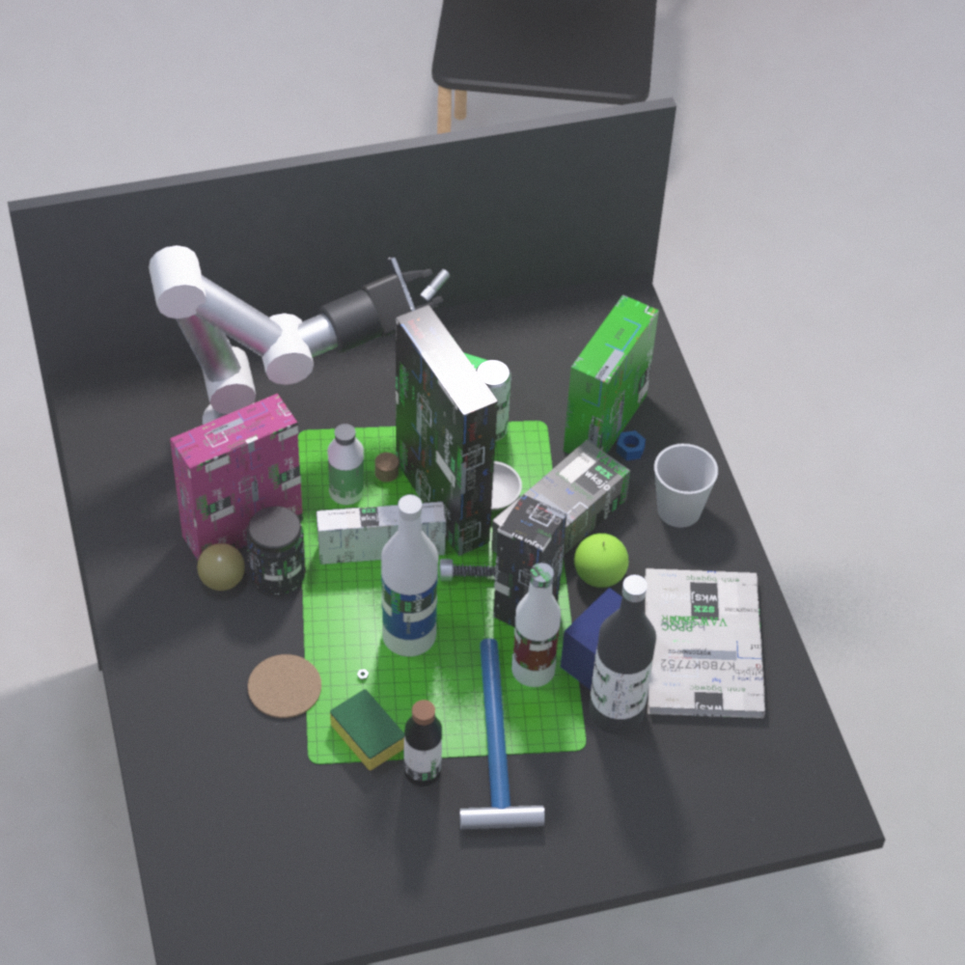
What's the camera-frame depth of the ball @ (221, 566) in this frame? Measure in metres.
Roughly 3.07 metres
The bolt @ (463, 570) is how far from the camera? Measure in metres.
Roughly 3.13 metres
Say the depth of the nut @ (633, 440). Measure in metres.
Roughly 3.30 metres
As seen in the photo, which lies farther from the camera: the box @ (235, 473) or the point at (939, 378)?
The point at (939, 378)
